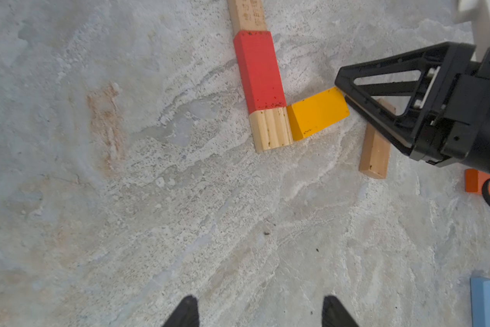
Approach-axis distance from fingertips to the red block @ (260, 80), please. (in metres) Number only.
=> 0.147
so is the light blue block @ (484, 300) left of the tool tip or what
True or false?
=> False.
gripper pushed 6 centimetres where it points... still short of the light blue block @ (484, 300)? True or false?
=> True.
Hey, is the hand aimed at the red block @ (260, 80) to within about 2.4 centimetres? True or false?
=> False.
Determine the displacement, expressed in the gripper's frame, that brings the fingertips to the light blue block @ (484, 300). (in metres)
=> right by 0.273, down by 0.200, forward by 0.147
